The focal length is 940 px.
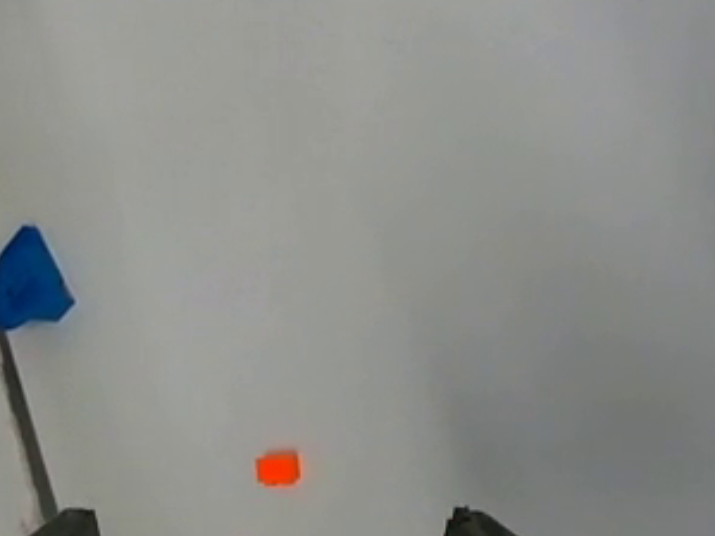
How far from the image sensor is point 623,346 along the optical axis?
1.007 ft

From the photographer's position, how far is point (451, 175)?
346mm

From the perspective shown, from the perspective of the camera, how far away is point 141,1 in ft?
1.43

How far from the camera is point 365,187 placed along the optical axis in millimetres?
363

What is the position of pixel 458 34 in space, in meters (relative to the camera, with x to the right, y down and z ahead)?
(0.035, -0.082, 0.352)

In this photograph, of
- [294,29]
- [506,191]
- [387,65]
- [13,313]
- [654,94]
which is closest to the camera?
[654,94]

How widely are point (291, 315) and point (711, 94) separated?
0.546 feet

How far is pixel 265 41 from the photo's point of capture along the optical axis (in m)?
0.40

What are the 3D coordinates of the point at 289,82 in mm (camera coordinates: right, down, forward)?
(-28, -73, 388)

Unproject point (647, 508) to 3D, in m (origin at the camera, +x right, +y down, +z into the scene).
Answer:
(0.091, 0.076, 0.295)

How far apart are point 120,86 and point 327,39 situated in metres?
0.11

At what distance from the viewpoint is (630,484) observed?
29.9 cm

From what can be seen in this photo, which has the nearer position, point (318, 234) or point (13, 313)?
point (318, 234)

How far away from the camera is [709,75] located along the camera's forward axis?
0.31 meters

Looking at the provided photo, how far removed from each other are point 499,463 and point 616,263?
0.08 meters

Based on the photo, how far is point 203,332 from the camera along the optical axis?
394 mm

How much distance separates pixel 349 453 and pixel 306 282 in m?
0.07

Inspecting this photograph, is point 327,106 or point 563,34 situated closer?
point 563,34

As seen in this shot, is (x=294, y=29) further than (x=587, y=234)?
Yes

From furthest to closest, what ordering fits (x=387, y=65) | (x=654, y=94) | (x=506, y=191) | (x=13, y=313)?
(x=13, y=313), (x=387, y=65), (x=506, y=191), (x=654, y=94)

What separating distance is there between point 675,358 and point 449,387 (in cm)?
7.7

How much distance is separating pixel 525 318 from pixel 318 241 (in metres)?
0.09

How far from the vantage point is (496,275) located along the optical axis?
1.089 ft
